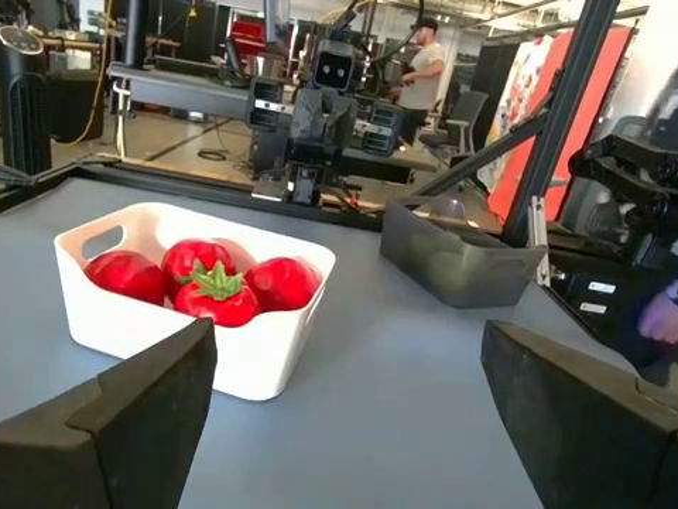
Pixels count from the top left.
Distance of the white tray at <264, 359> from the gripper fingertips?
213 millimeters
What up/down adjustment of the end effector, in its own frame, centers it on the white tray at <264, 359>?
down by 116 millimeters
